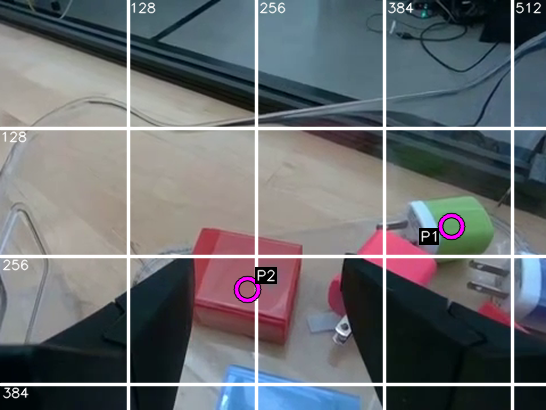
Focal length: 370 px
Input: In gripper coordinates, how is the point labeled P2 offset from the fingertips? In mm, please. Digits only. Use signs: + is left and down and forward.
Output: (3, 43, 56)
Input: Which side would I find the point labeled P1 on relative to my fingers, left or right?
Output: right
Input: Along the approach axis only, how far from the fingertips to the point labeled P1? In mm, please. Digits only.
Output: 67
